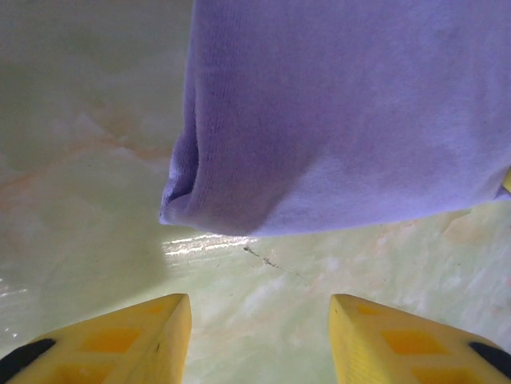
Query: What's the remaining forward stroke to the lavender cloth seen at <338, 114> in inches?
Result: approximately 1.6 inches
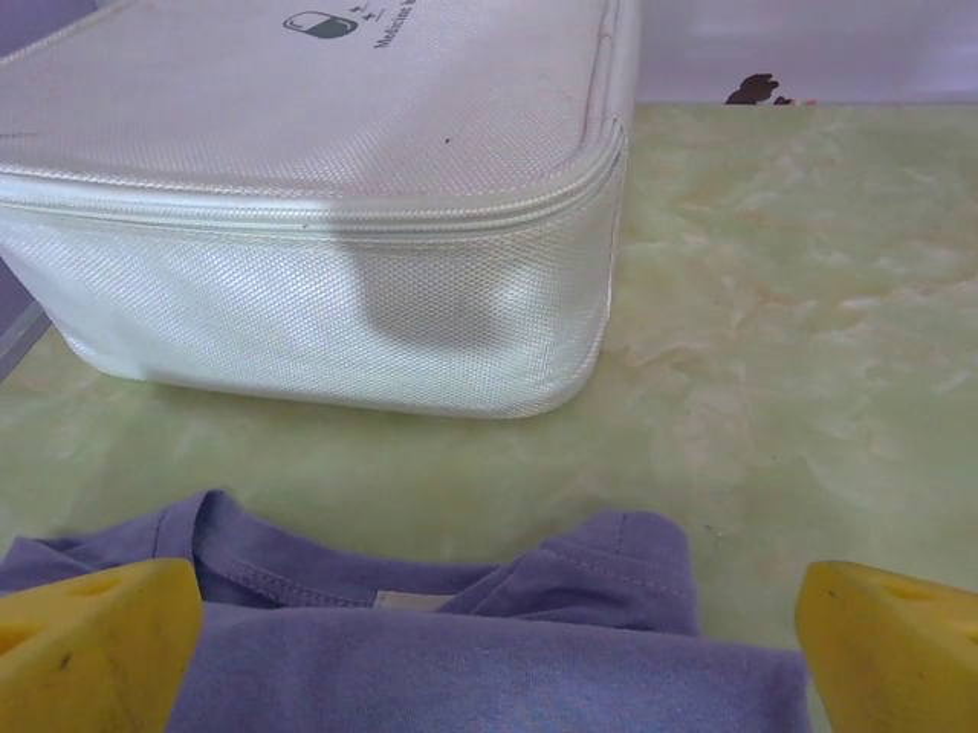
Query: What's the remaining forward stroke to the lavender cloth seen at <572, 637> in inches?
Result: approximately 0.5 inches
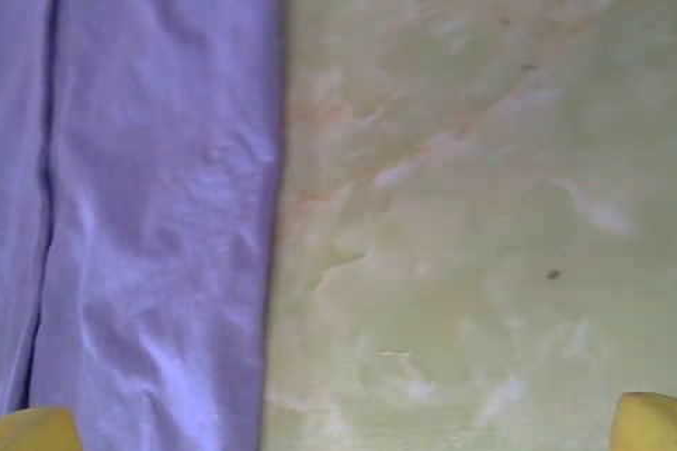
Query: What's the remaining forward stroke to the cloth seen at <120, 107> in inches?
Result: approximately 7.6 inches
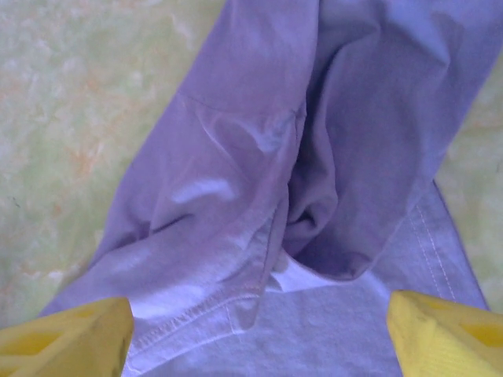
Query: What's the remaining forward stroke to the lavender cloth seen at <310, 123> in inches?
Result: approximately 5.4 inches
